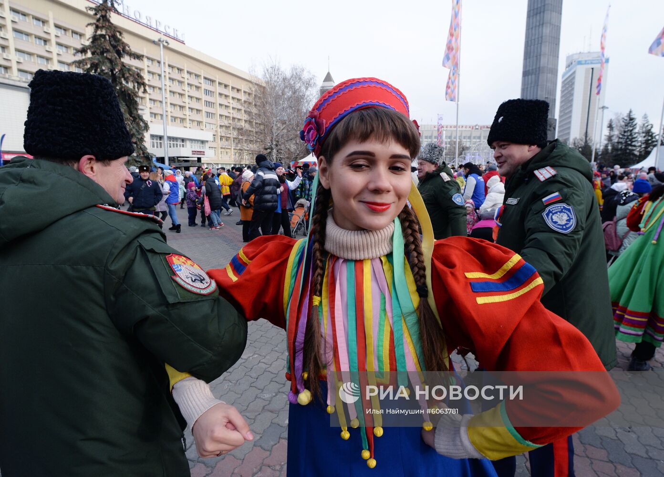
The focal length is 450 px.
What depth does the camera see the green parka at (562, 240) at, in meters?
approximately 1.377 meters
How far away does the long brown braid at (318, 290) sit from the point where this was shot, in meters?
approximately 0.929 meters
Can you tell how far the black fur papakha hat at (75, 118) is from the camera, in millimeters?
approximately 924 millimeters
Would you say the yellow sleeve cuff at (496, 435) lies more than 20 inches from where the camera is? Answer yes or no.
yes
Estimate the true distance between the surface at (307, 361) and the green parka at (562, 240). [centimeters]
approximately 92.2 centimeters
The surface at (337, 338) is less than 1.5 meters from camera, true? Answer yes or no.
yes
